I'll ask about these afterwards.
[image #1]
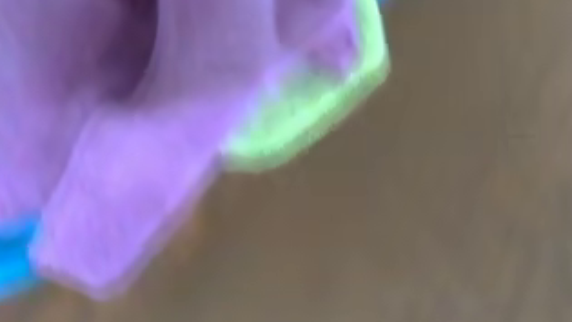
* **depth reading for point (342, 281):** 29.6 cm
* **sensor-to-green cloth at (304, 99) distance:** 29.8 cm
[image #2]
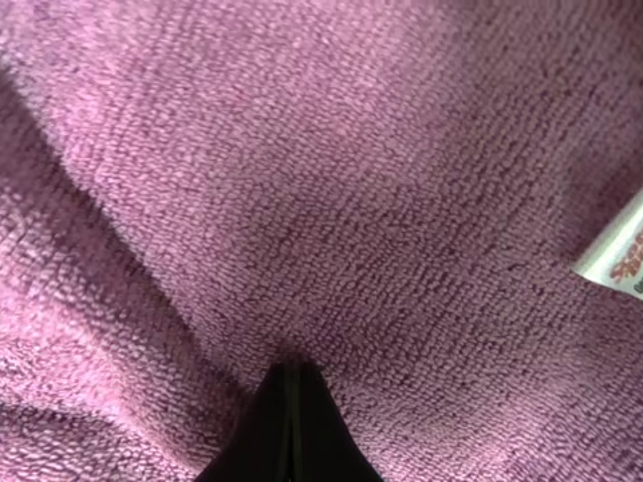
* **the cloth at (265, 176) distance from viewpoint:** 8.1 cm
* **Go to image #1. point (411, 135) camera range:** 30.8 cm
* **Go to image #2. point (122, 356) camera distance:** 8.2 cm
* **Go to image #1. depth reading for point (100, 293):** 30.3 cm
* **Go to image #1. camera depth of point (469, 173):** 30.3 cm
